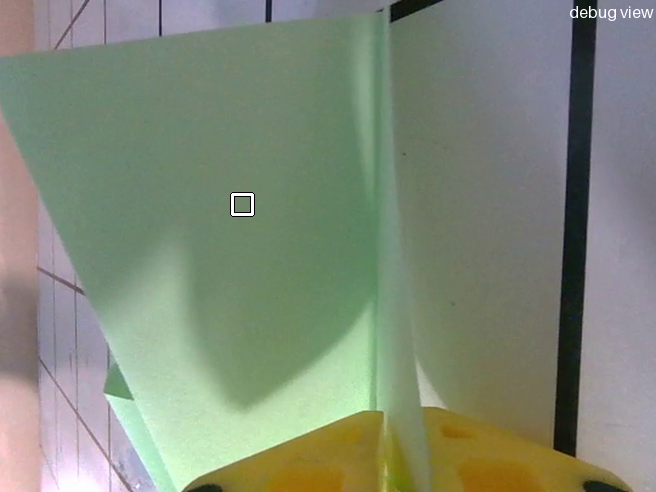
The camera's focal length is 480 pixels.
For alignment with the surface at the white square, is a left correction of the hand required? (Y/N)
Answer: Y
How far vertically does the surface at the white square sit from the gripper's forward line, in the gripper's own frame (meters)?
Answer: Up: 0.037 m
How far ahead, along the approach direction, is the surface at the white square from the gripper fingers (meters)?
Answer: 0.029 m
